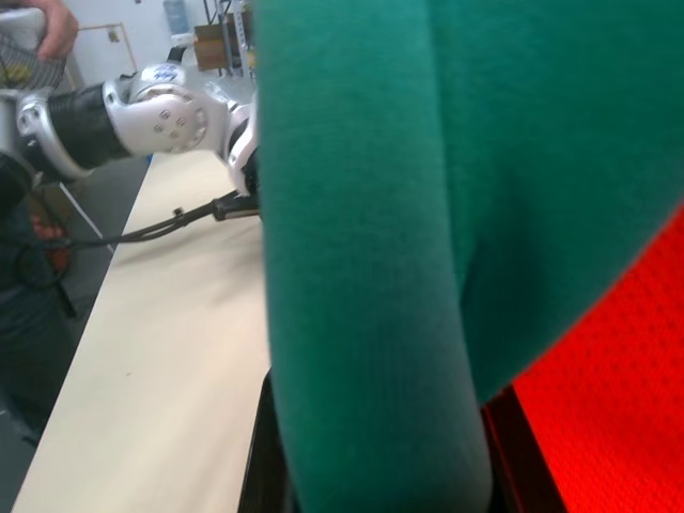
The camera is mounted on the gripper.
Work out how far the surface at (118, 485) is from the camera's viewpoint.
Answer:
roughly 8.4 in
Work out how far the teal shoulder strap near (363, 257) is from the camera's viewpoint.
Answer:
roughly 1.9 in
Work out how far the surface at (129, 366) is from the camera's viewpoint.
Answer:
roughly 11.2 in
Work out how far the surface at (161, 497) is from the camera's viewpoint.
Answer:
roughly 8.1 in
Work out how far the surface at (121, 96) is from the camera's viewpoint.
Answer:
roughly 12.2 in
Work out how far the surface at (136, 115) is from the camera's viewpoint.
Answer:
roughly 12.0 in
